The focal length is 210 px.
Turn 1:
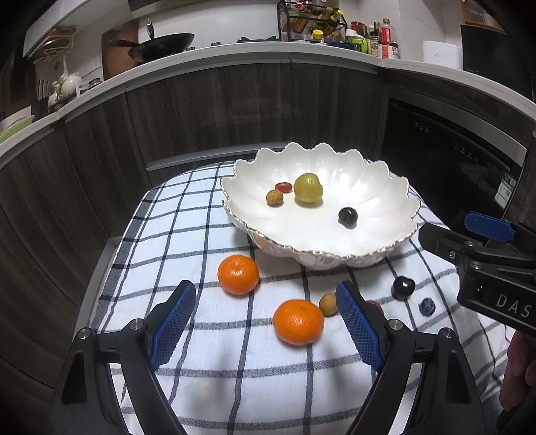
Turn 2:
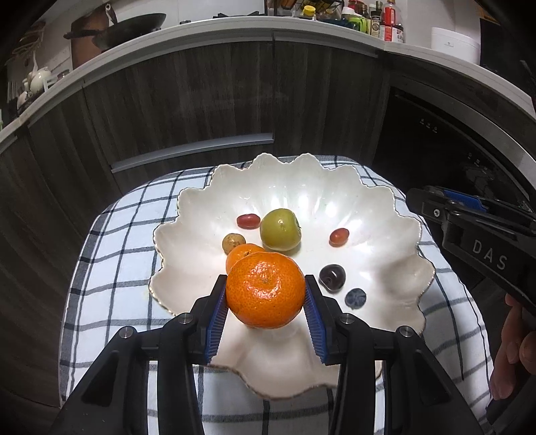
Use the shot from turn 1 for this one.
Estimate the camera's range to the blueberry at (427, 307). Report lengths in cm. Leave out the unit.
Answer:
16.4
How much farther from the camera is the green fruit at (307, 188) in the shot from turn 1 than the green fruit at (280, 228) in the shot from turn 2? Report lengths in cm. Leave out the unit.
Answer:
8.7
